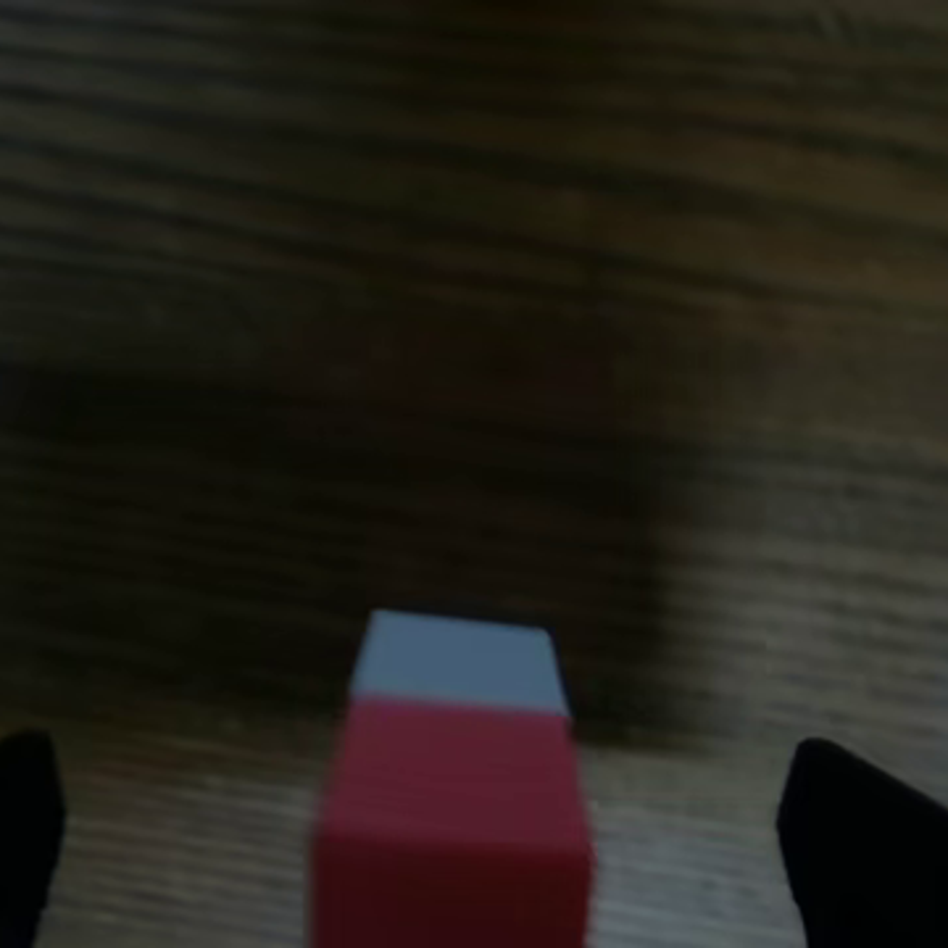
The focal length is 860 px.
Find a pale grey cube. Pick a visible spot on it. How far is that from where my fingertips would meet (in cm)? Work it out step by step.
Where the fingertips would meet: at (412, 792), depth ~ 9.6 cm
Pale grey cube: at (462, 664), depth ~ 11.0 cm
Forward = object depth - fingertip depth = 11.0 - 9.6 = 1.4 cm
Right of the fingertips ~ 0.6 cm
Down from the fingertips ~ -1.1 cm
Distance = sqrt(forward**2 + right**2 + down**2) = sqrt(1.4**2 + 0.6**2 + (-1.1)**2) = 1.9 cm
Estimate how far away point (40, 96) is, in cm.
11.7
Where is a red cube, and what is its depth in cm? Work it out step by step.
Location: (454, 838)
Opposite edges: (319, 822), (585, 822)
Size in the image = 585 - 319 = 266 px
Actual size ~ 2.3 cm
Depth = focal length * actual size / size in the image = 860 * 2.3 / 266 = 7.4 cm
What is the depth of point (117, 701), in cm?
13.2
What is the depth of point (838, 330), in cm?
11.6
